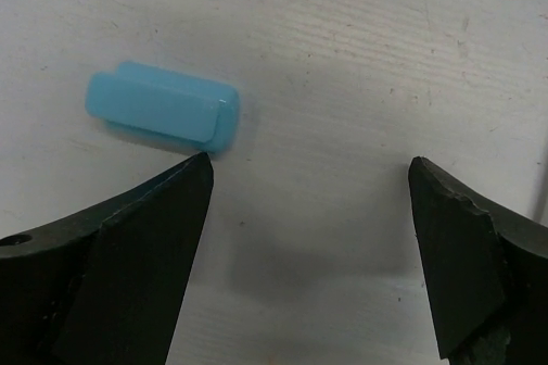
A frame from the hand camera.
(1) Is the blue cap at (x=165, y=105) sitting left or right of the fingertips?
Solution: Left, I think.
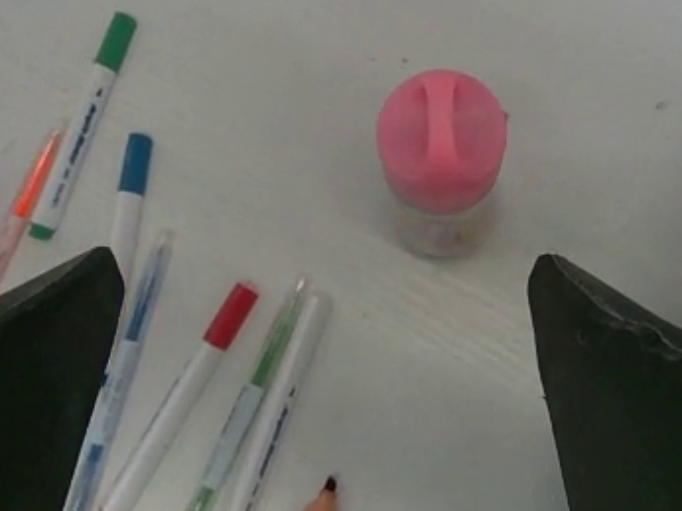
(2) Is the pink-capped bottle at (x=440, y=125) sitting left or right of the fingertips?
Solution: Right, I think.
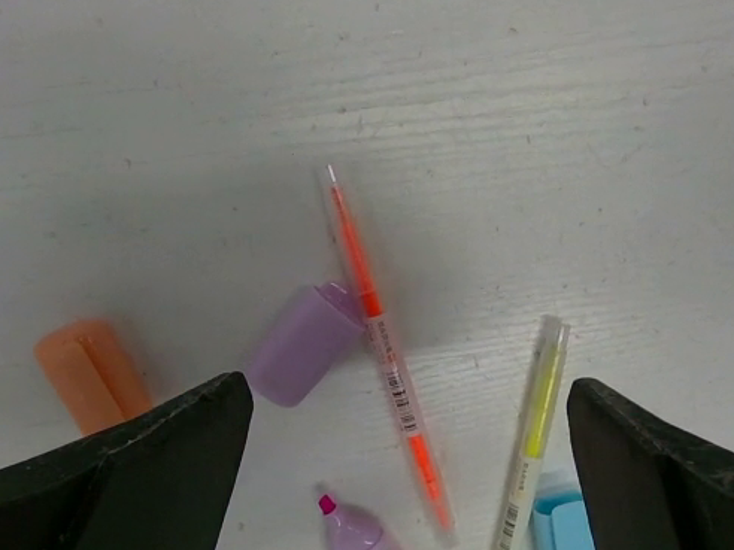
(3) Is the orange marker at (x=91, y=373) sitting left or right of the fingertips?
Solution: Left, I think.
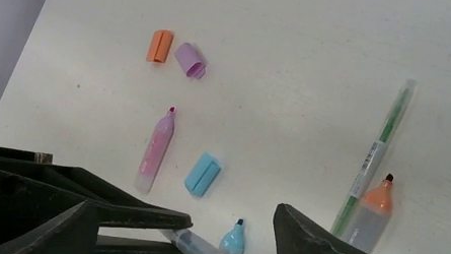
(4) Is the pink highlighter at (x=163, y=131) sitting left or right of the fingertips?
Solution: Left, I think.
